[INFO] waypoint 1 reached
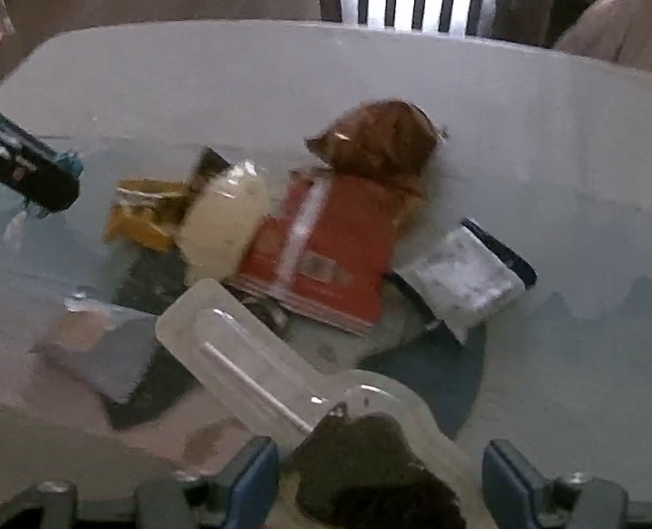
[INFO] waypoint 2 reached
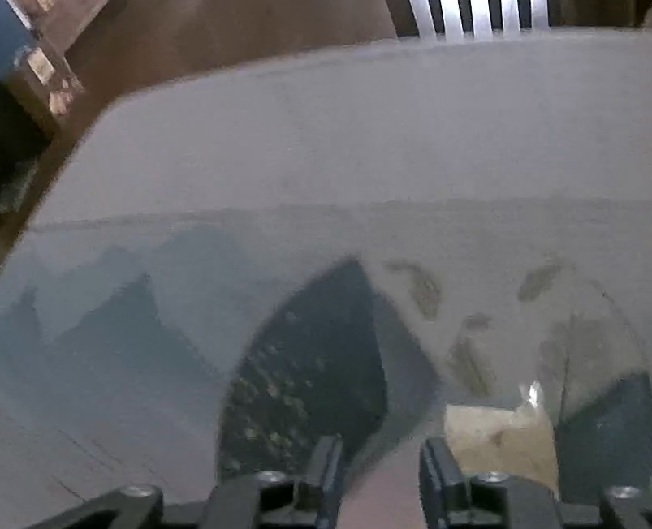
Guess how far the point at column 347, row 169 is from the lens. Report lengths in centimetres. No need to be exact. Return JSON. {"answer_cm": 43}
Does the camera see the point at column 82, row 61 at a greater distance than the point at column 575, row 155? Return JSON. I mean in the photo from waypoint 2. {"answer": true}
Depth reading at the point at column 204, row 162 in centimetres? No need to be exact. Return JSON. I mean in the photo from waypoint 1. {"answer_cm": 40}
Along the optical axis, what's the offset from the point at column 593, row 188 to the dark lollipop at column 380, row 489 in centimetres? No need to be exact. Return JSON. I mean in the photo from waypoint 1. {"answer_cm": -27}
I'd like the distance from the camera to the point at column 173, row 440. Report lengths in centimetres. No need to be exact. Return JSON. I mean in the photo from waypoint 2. {"answer_cm": 35}
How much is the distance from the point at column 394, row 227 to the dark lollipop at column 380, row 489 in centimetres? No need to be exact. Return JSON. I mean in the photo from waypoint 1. {"answer_cm": 25}
